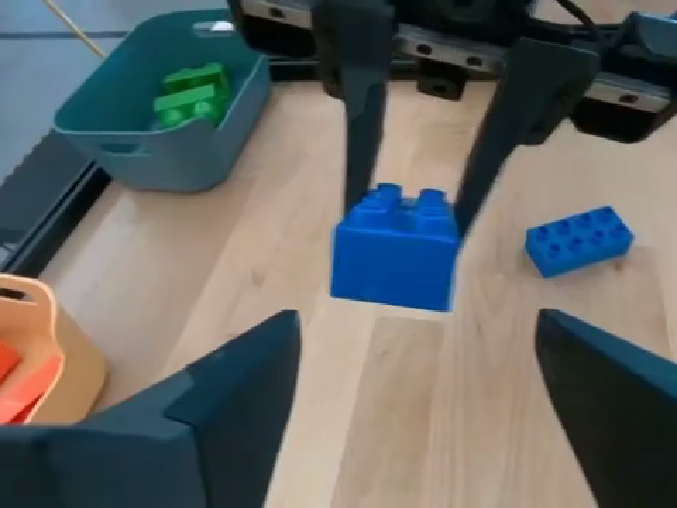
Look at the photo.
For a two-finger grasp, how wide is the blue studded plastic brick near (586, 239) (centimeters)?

4 cm.

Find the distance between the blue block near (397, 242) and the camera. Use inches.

5 in.

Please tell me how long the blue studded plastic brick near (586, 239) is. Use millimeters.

65 mm.

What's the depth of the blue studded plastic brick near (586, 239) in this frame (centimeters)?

31 cm.

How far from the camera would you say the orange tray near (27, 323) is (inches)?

13 in.

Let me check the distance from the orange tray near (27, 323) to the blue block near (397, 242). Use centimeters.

33 cm.

